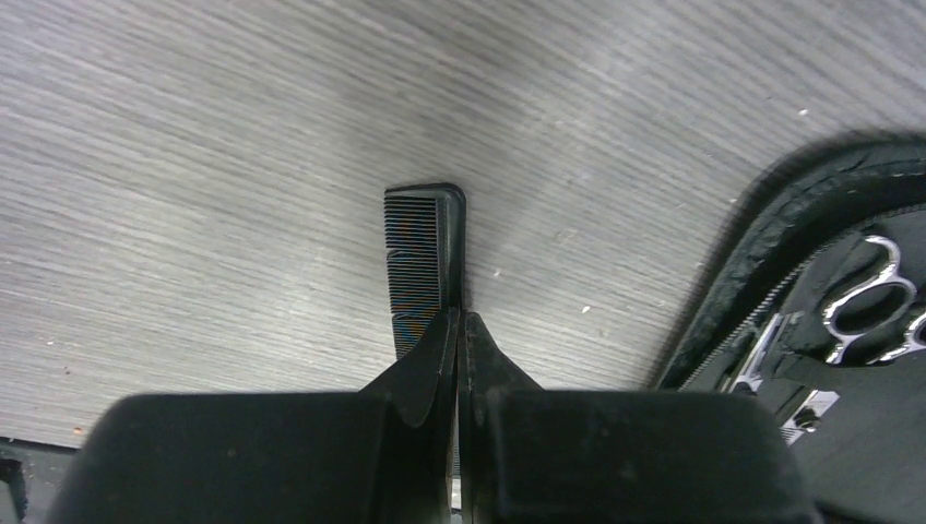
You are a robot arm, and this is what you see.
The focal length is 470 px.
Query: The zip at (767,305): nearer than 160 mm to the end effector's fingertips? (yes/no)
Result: Yes.
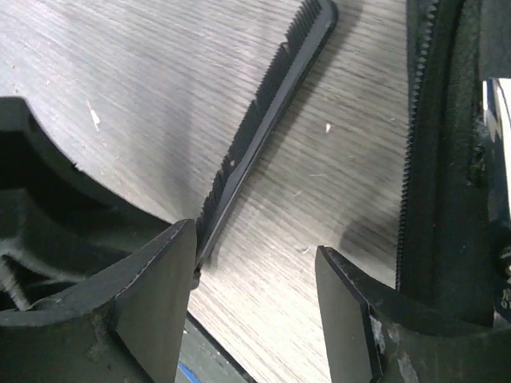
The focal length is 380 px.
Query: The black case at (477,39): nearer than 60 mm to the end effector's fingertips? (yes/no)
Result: No.
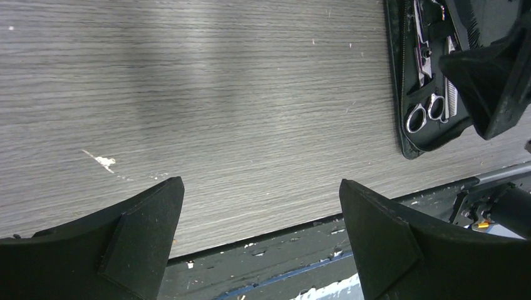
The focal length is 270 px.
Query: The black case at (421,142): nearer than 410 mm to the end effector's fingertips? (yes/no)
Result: Yes.
